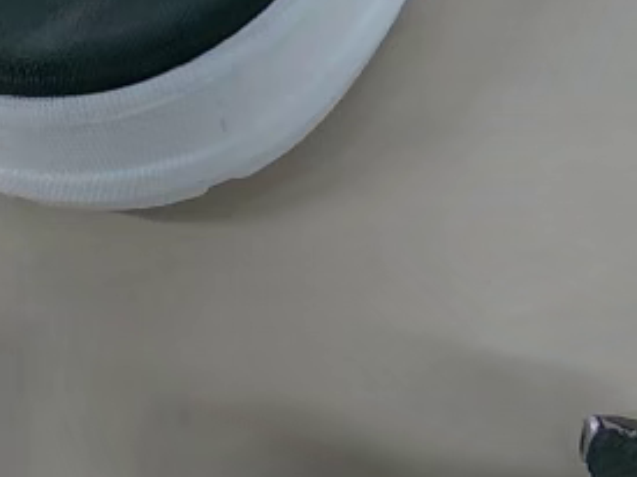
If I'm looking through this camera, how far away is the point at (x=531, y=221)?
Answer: Approximately 12.4 cm
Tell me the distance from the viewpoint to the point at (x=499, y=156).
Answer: Approximately 13.0 cm
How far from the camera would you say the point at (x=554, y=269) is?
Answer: Approximately 12.0 cm
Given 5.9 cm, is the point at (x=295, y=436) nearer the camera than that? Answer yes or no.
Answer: No
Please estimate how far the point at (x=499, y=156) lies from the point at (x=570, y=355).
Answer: Approximately 3.1 cm
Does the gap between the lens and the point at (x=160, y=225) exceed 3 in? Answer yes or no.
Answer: Yes
